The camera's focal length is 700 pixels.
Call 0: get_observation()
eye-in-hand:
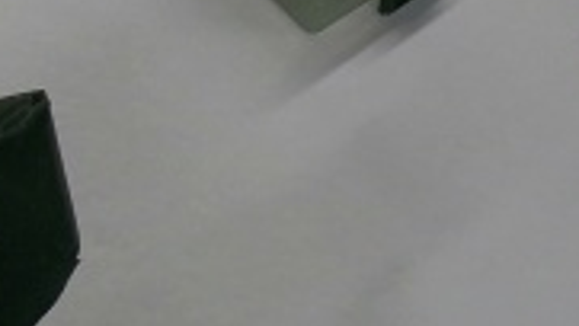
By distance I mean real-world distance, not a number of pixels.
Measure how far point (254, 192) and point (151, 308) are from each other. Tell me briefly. roughly 4.2 cm
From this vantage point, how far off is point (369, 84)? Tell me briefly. Roughly 22.0 cm from the viewpoint.
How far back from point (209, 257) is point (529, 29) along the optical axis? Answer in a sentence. It's 4.0 cm deeper.
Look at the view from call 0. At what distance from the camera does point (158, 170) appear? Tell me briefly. Approximately 20.4 cm.
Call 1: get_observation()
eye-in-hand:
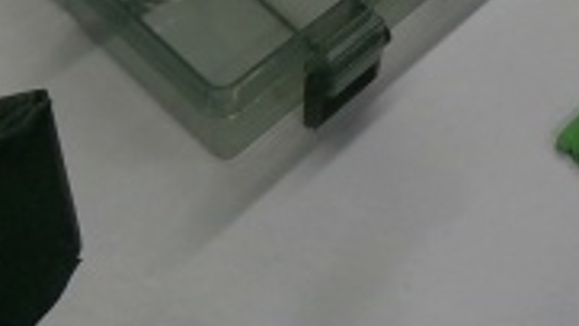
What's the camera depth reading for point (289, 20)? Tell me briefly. Maybe 21.1 cm.
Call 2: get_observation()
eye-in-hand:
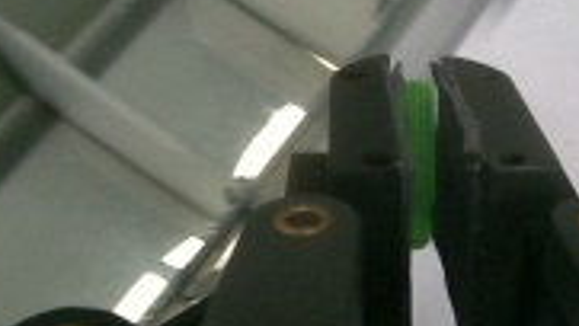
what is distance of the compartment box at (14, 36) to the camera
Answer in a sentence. The depth is 12.9 cm.
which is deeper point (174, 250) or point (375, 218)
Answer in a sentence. Point (174, 250) is deeper.
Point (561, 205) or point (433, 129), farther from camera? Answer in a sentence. That's point (433, 129).
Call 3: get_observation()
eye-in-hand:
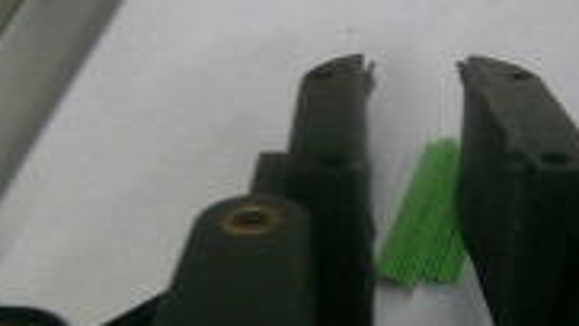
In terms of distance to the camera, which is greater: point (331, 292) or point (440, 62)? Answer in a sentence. Point (440, 62) is more distant.
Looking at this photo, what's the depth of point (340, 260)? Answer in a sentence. Its depth is about 8.5 cm.
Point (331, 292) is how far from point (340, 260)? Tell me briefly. Just about 0.4 cm.
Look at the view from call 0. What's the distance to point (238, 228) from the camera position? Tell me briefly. Depth: 19.7 cm.
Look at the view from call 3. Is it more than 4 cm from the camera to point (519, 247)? Yes.
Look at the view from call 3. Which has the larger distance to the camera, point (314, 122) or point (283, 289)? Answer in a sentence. My answer is point (314, 122).
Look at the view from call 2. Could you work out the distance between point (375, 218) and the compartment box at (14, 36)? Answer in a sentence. I'd say 8.0 cm.
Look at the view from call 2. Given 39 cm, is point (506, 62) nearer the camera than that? Yes.
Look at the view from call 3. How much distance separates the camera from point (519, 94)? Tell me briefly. 9.5 cm, roughly.
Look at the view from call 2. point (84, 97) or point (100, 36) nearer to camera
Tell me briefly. Going with point (84, 97).
